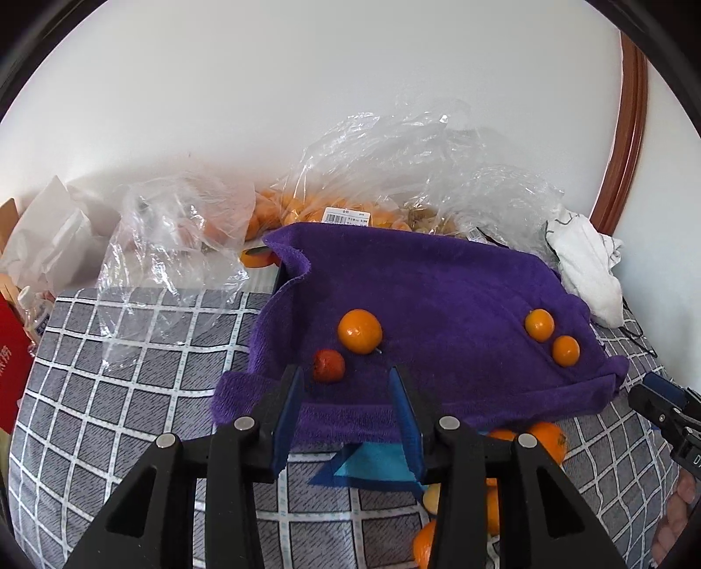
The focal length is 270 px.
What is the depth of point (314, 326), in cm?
21.4
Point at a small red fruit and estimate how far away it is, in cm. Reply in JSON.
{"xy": [327, 365], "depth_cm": 17.0}
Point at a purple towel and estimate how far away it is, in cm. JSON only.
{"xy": [438, 280], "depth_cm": 28.2}
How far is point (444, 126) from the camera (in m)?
0.244
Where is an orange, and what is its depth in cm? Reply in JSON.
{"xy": [359, 331], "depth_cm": 18.8}
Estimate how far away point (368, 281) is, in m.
0.265
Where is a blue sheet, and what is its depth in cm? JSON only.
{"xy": [373, 459], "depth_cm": 14.7}
